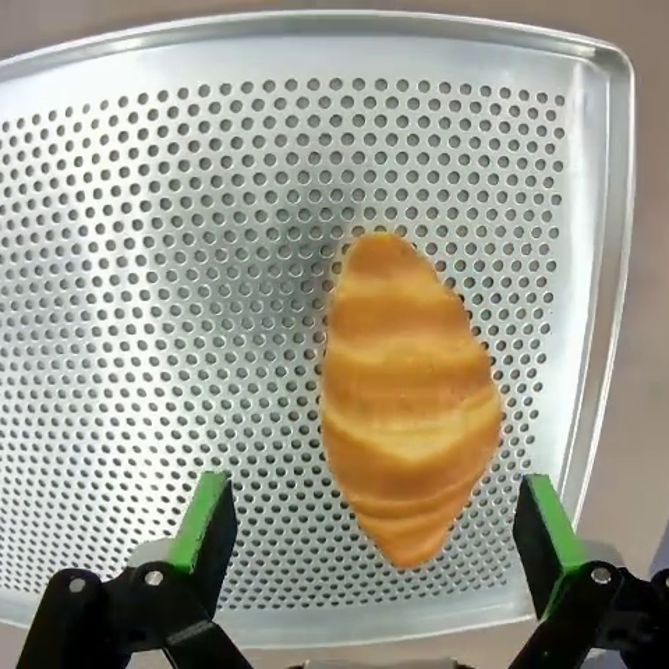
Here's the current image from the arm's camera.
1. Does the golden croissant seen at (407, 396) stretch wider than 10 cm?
no
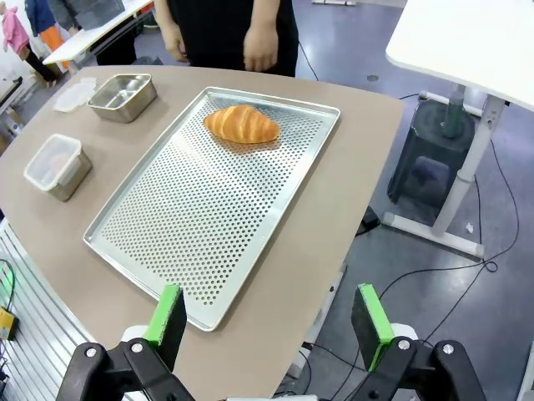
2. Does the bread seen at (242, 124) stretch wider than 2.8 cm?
yes
